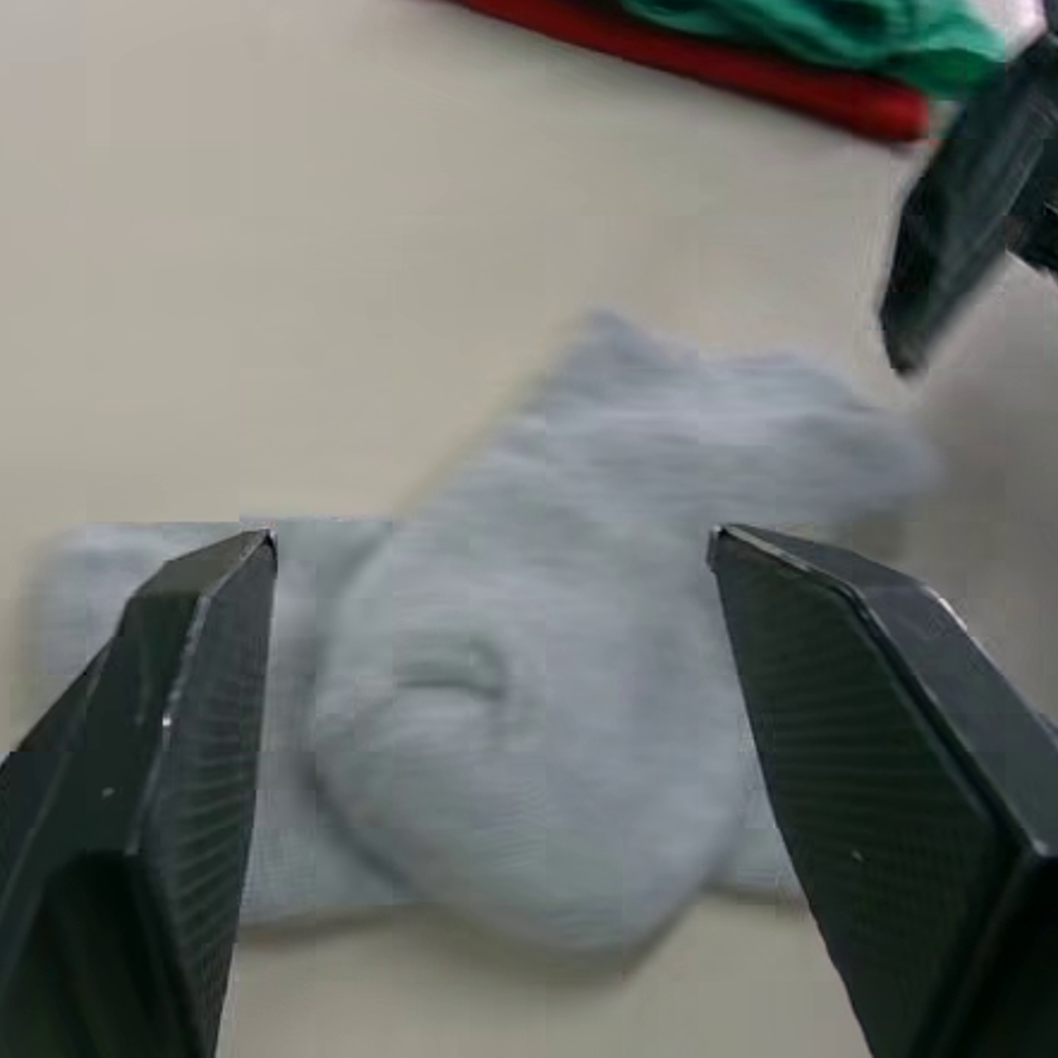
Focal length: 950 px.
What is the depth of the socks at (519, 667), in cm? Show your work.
Physical size ≈ 9.8 cm
Edges: (439, 477), (638, 951)
Apparent size = √((638 - 439)² + (951 - 477)²) = 514 px
Distance from the camera = focal length · physical size / apparent size = 950 · 9.8 / 514 = 18.1 cm
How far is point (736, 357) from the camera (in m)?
0.250
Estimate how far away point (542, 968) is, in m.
0.146
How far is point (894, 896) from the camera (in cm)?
6.5
